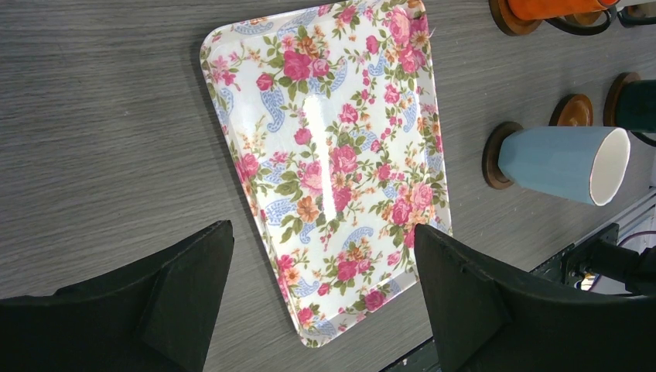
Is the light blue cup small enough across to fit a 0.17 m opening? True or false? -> true
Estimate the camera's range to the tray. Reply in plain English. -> I'd estimate 0.283 m.
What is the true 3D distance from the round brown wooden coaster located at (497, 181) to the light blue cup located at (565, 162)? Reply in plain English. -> Close to 0.097 m.
